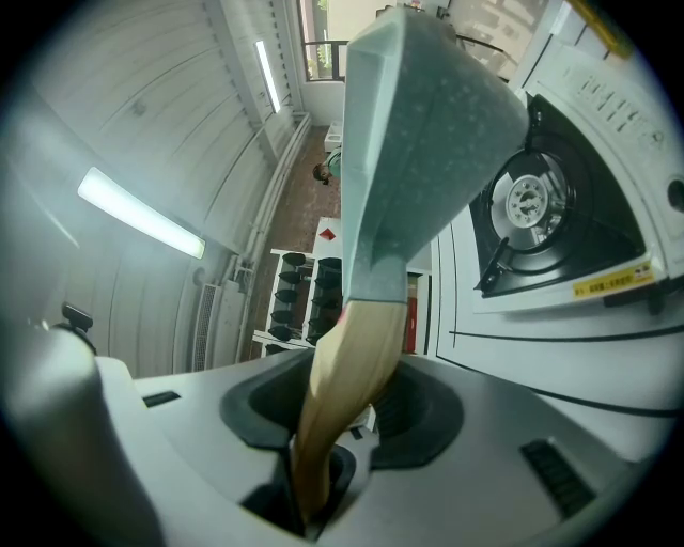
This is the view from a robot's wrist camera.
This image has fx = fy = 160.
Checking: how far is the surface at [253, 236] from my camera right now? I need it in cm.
About 221.1 cm
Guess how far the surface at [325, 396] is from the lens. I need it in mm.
About 66 mm
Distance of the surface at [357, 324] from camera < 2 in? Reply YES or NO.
NO
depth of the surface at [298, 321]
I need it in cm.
About 201.2 cm
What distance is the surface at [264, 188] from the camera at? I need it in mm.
About 2674 mm
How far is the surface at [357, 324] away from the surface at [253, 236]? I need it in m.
About 2.589 m
